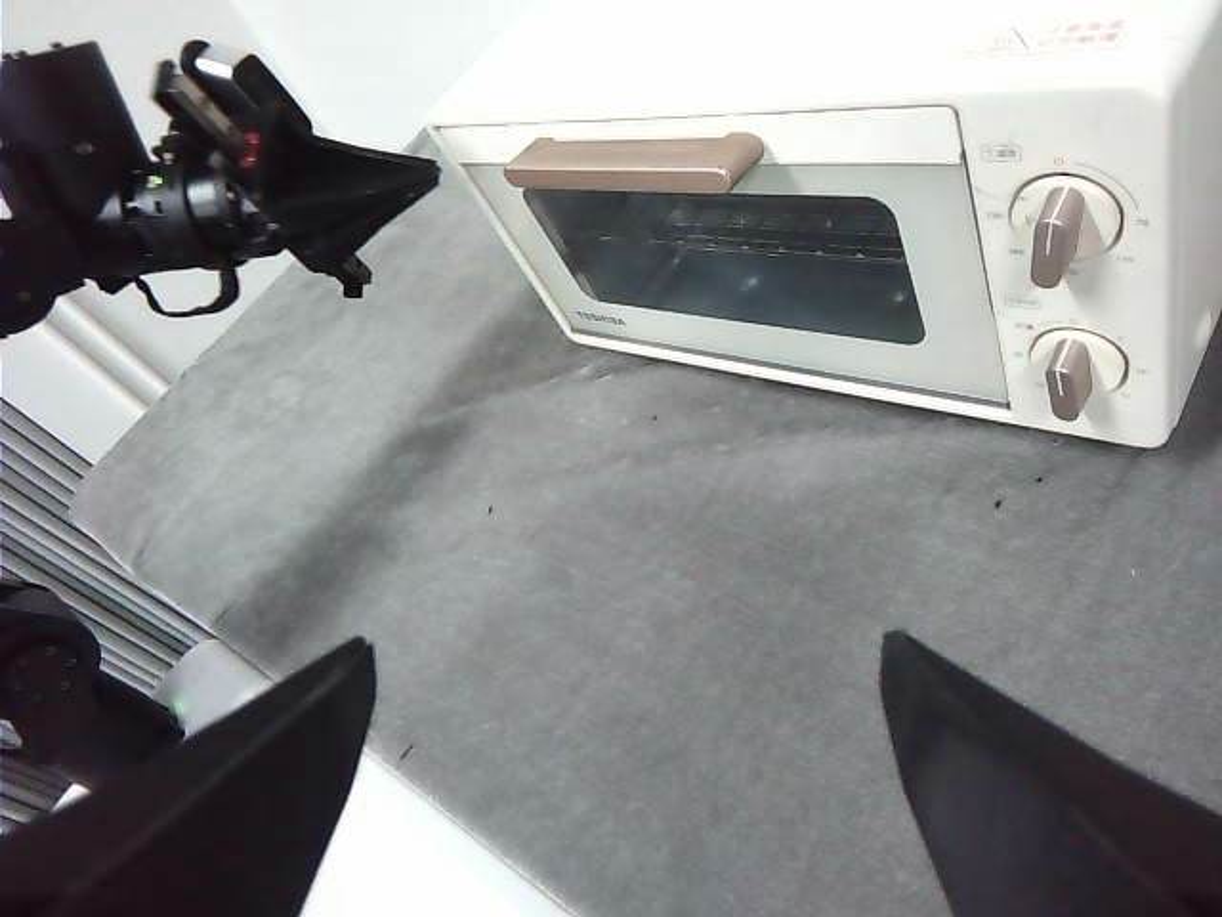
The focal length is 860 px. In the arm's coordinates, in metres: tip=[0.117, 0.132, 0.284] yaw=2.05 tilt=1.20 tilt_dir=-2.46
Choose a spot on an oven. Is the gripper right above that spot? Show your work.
Oven: pixel (1070, 94)
Where the gripper would land: below the picture
Gap right in the picture ≈ 0.121 m
Gap up in the picture ≈ 0.204 m
Picture right, in the arm's axes = (cos(yaw), sin(yaw)) = (cos(2.05), sin(2.05)) = (-0.461, 0.887)
Picture up, in the arm's axes = (-sin(yaw), cos(yaw)) = (-0.887, -0.461)
Move = gap right × picture right + gap up × picture up = 0.121 × (-0.461, 0.887) + 0.204 × (-0.887, -0.461) = (-0.237, 0.013) m
Target = tip + move = (0.117, 0.132) + (-0.237, 0.013) = (-0.120, 0.145) m
Length of the move = √((-0.237)² + 0.013²) = 0.237 m
Lined up (within 0.02 m)? 0.237 ≥ 0.02, so no
